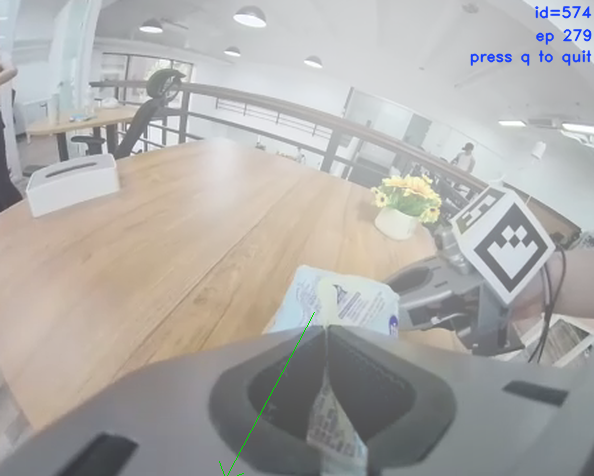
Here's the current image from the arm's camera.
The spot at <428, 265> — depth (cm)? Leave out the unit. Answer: 18.5
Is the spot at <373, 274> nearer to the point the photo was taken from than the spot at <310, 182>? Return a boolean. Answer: true
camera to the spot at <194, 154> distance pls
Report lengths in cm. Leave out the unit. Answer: 64.9
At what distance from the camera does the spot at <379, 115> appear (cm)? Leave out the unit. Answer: 496.6
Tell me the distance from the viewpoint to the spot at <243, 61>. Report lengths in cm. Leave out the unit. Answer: 486.0
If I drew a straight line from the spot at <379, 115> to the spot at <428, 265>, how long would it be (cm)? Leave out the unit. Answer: 644.6
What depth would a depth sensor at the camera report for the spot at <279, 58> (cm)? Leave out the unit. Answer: 458.4
